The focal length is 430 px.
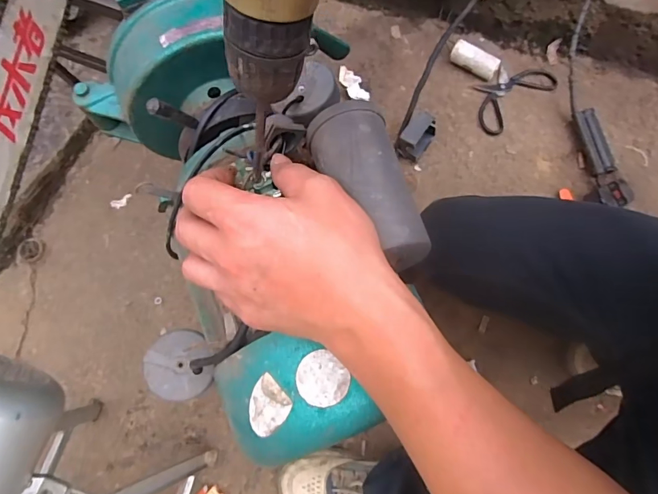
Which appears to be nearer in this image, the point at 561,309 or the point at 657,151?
the point at 561,309

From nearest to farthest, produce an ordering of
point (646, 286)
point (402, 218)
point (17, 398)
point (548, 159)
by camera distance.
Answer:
point (402, 218) → point (17, 398) → point (646, 286) → point (548, 159)

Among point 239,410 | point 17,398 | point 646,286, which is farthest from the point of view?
point 646,286

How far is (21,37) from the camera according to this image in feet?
1.560

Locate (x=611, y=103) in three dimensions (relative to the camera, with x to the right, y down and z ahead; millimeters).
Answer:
(583, -295, 890)

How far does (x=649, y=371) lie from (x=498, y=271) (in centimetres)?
18.3

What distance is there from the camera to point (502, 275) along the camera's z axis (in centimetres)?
54.7

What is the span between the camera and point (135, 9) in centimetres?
36.2

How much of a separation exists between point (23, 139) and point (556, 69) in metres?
0.962

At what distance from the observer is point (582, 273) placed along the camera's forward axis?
509 millimetres

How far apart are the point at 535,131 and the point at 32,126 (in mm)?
852

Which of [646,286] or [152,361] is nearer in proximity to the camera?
[152,361]

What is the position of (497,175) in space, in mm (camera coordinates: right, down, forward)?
(333, -143, 855)

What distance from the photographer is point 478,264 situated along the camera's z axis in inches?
22.13

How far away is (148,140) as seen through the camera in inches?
16.88

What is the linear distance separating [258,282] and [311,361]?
67mm

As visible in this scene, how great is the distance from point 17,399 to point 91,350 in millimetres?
522

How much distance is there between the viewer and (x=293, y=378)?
0.267 m

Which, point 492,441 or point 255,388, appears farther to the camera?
point 255,388

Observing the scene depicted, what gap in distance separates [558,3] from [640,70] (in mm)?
234

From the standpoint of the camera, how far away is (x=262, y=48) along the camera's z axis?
0.626 feet

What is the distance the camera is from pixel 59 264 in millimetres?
846

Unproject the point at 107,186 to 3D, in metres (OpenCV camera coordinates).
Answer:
(-0.459, -0.124, 0.894)
